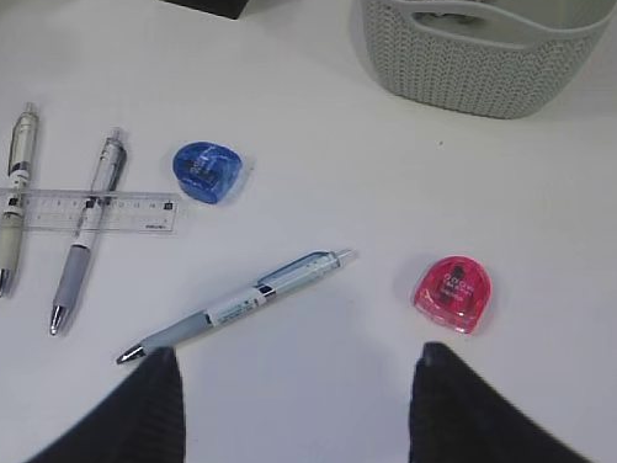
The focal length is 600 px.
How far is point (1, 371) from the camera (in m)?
0.346
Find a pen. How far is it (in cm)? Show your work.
Location: (234, 305)
Edge pixels: (119, 364), (347, 250)
Span in pixels = sqrt((347 - 119)^2 + (364 - 250)^2) = 255 px
True span ≈ 14.7 cm
Distance = focal length * true span / span in pixels = 600 * 14.7 / 255 = 34.6 cm
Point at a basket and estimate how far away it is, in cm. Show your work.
Location: (482, 56)
Edge pixels: (363, 41), (599, 41)
Span in pixels = 599 - 363 = 236 px
True span ≈ 13.9 cm
Distance = focal length * true span / span in pixels = 600 * 13.9 / 236 = 35.3 cm
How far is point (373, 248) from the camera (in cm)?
37.1
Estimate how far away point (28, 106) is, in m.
0.437
